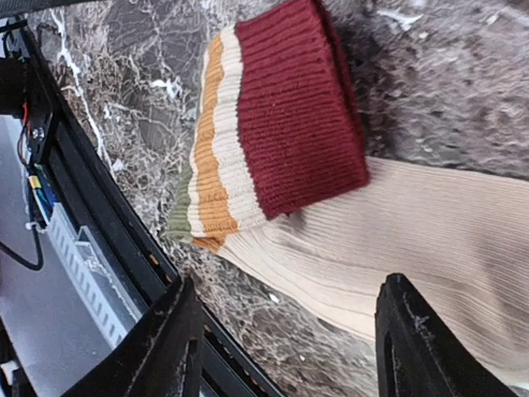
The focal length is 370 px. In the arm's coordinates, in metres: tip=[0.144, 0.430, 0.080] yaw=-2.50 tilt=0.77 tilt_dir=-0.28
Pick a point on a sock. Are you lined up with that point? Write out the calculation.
Sock: at (525, 266)
Spot straight below the gripper: (377, 230)
Gap right in the picture ≈ 0.056 m
Gap up in the picture ≈ -0.008 m
Picture right, in the arm's axes = (cos(yaw), sin(yaw)) = (cos(-2.50), sin(-2.50)) = (-0.801, -0.598)
Picture up, in the arm's axes = (-sin(yaw), cos(yaw)) = (0.598, -0.801)
Move = gap right × picture right + gap up × picture up = 0.056 × (-0.801, -0.598) + (-0.008) × (0.598, -0.801) = (-0.050, -0.027) m
New position = tip + move = (0.144, 0.430) + (-0.050, -0.027) = (0.094, 0.403) m
Length of the move = √((-0.050)² + (-0.027)²) = 0.057 m
Lined up (within 0.02 m)? 0.057 ≥ 0.02, so no
